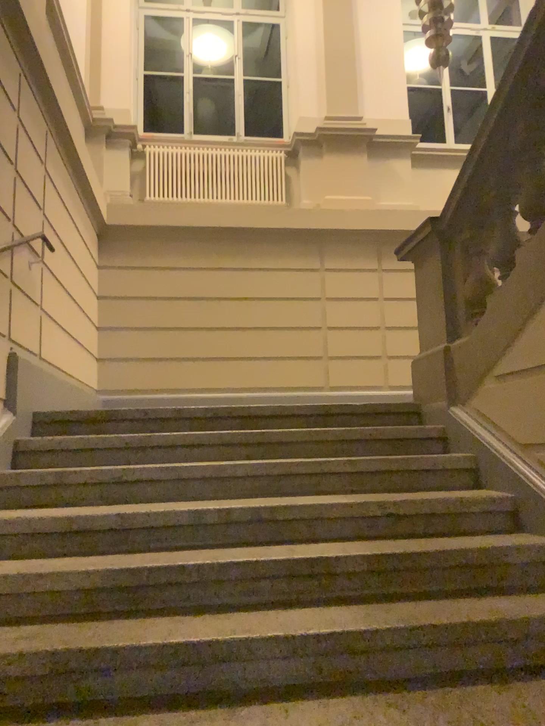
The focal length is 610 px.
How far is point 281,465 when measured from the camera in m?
2.91

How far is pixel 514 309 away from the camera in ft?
8.73

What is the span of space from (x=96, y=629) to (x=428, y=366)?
227cm

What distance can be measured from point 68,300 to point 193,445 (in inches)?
72.1

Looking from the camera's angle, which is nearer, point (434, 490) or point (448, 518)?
point (448, 518)

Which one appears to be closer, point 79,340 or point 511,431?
point 511,431

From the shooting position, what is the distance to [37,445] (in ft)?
9.75

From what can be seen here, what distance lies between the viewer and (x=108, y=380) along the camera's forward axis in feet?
16.4

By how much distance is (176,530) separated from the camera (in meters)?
2.31

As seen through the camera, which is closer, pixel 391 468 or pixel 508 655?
pixel 508 655

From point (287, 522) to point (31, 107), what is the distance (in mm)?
2489

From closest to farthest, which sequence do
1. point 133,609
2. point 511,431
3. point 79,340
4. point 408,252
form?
point 133,609 → point 511,431 → point 408,252 → point 79,340

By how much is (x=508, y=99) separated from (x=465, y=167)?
38cm

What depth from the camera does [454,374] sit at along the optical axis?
10.4 ft

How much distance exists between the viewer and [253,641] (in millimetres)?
1691

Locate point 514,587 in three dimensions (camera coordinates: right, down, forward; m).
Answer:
(0.84, 0.80, 2.09)

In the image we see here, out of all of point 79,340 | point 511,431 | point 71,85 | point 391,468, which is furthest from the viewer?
point 79,340

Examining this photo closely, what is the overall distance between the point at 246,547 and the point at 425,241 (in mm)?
2138

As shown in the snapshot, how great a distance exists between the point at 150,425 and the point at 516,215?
2.12m

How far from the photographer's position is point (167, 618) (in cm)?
180

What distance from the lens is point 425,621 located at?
1768mm

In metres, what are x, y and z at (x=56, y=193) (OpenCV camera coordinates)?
(-1.42, -1.07, 4.01)

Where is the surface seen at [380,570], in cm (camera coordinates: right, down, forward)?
(38, 75, 210)
